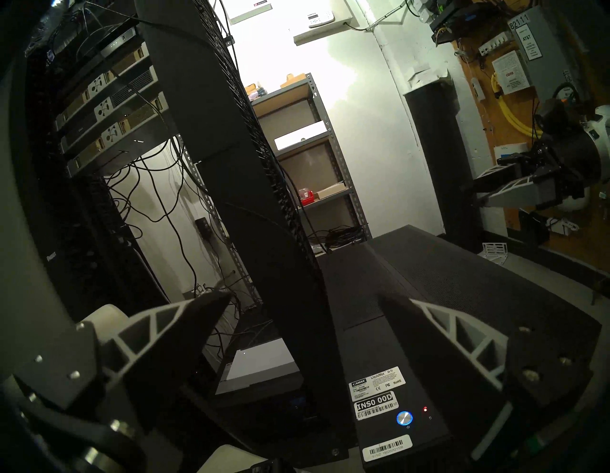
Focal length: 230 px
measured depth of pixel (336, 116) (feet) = 5.5
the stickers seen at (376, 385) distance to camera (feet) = 0.9
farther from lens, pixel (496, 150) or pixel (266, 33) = pixel (266, 33)
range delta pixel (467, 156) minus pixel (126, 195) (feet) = 1.5
